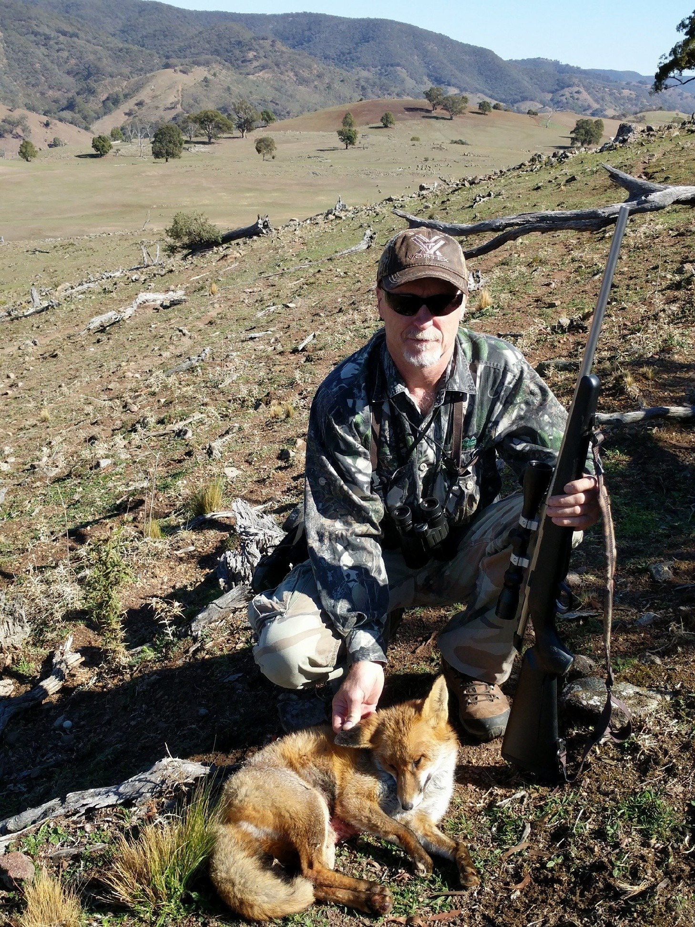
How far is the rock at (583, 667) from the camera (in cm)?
342.0
